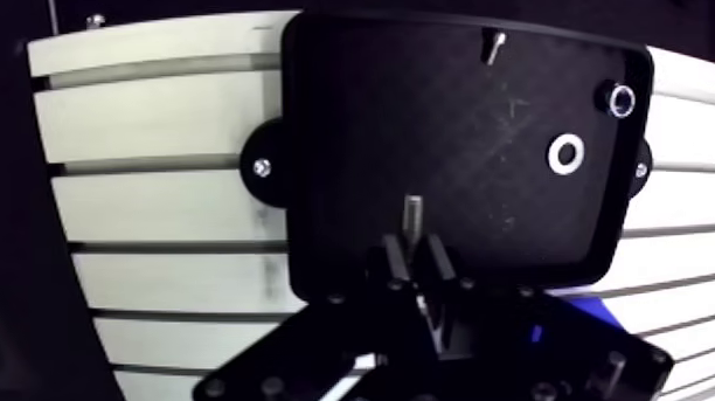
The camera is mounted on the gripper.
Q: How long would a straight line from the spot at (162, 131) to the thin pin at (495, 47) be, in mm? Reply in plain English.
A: In the real scene, the spot at (162, 131) and the thin pin at (495, 47) are separated by 169 millimeters, point to point.
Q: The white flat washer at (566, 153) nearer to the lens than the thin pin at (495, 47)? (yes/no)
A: no
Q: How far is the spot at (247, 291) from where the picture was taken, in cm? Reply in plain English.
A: The spot at (247, 291) has a depth from the camera of 25.2 centimeters.
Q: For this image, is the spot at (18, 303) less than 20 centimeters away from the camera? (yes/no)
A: no
